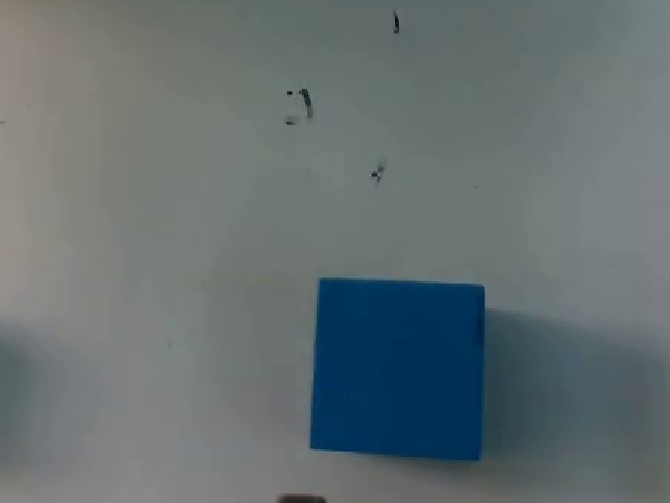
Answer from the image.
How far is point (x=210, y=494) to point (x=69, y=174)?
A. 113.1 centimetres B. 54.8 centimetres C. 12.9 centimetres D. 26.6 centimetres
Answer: C.
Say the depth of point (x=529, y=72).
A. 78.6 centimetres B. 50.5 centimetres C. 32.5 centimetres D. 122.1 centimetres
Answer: C.
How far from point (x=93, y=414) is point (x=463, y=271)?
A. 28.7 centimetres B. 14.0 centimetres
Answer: B.
